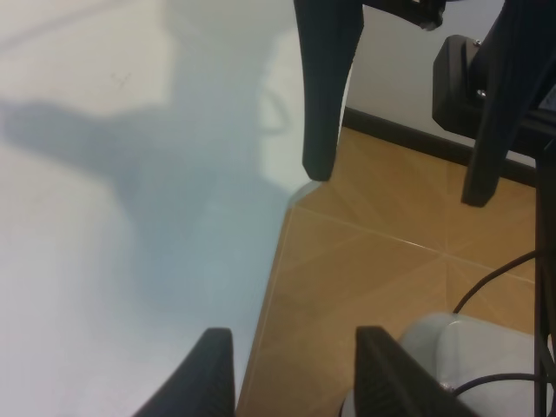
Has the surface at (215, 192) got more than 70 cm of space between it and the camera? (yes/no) No.
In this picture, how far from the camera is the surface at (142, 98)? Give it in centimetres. 33.7 cm.
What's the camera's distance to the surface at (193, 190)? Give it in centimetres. 31.3 cm.
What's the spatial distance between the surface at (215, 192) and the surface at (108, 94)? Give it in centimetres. 9.3 cm.
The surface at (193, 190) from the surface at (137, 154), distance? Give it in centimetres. 4.0 cm.
